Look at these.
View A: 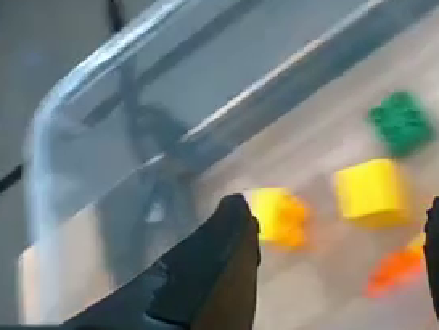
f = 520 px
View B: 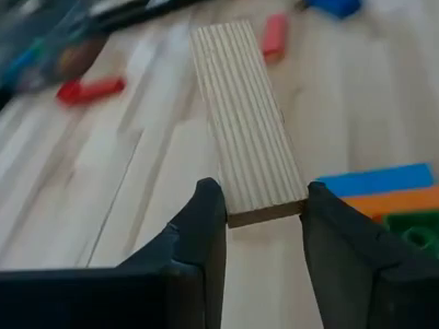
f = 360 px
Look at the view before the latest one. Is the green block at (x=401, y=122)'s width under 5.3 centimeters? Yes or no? Yes.
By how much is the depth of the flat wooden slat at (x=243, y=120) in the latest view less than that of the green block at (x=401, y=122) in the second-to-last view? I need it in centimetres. 20.0 centimeters.
